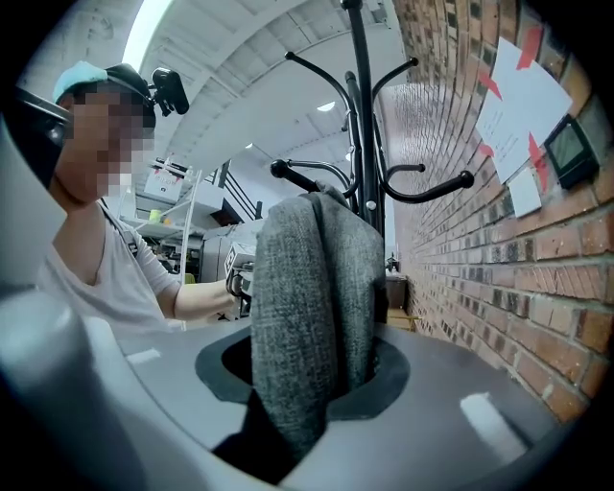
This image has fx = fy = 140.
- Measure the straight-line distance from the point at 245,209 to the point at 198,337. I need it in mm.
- 4782 mm
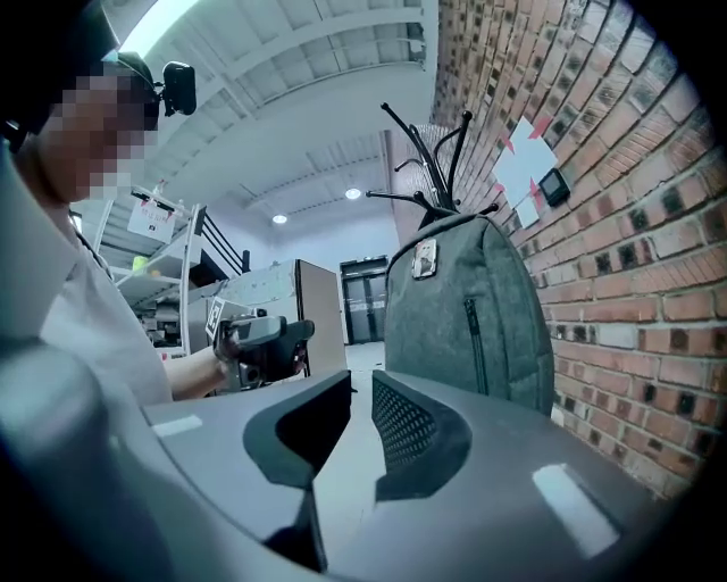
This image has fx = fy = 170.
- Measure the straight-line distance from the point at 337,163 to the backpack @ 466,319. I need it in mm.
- 5544 mm
